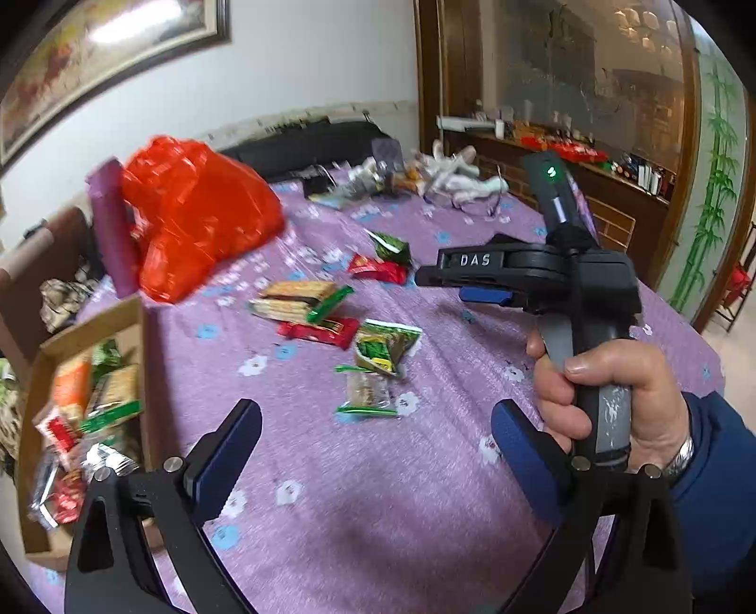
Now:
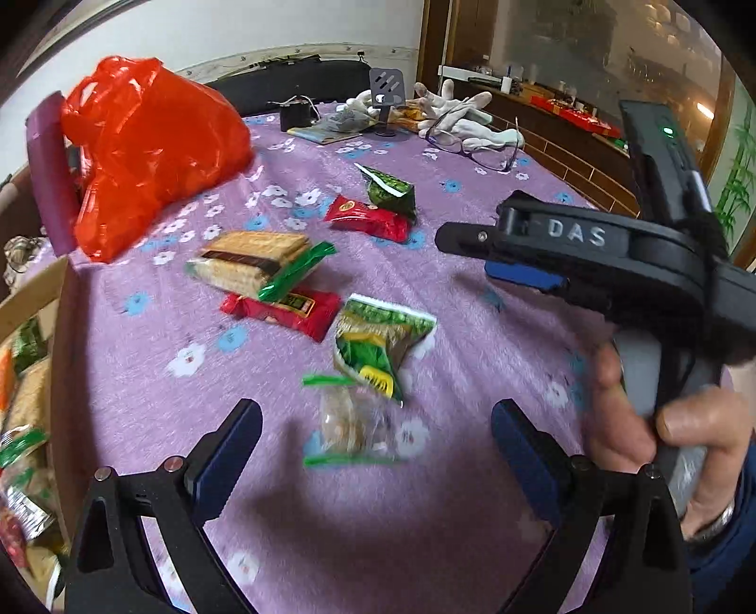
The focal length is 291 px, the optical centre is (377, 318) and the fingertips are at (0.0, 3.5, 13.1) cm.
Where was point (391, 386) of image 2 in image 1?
[391, 366]
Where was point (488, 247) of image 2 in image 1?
[442, 279]
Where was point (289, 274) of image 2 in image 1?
[325, 306]
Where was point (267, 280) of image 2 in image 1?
[311, 310]
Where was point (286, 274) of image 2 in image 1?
[323, 306]
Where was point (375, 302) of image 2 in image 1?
[382, 323]
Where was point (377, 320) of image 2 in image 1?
[383, 332]
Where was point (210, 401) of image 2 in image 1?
[272, 389]
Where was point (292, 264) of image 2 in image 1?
[326, 300]
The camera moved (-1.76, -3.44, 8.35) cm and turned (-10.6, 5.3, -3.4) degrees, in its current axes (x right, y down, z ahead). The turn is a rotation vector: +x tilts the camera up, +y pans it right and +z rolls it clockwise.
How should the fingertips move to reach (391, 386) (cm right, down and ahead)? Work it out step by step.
Match in image 1: (391, 366)
Lens distortion: small
With the camera's turn undone = (391, 366) rotated by (10.6, -5.3, 3.4) degrees = (363, 312)
Disparity in y = 312 - 386 = -74 px
Pixels from centre = 312 - 318 = -6 px
Depth = (focal length · move down - pixels from centre · move ahead) / disparity = (291 · (-3.44) - (-6) · 8.35) / (-74) = (-1001.04 - (-50.1)) / (-74) = -950.94 / (-74) = 12.9 cm
Right of the camera = (x - centre x) · depth / focal length = (391 - 377) · 12.9 / 291 = 0.6 cm
Down from the camera = (y - centre y) · depth / focal length = (386 - 318) · 12.9 / 291 = 3.0 cm
From the fingertips = (right, down, depth) - fingertips = (0.6, 3.0, 12.9) - (0.0, 3.5, 13.1) = (0.6, -0.5, -0.2) cm
Would closing now pinch that exact spot? yes
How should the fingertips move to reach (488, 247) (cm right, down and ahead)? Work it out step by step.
Match in image 1: (442, 279)
Lens distortion: too large to triangulate
Depth ≈ 13.0 cm
Right of the camera ≈ 5.4 cm
Down from the camera ≈ -3.4 cm
From the fingertips = (right, down, depth) - fingertips = (5.4, -3.4, 13.0) - (0.0, 3.5, 13.1) = (5.4, -6.9, -0.1) cm
Would closing now pinch that exact spot? no
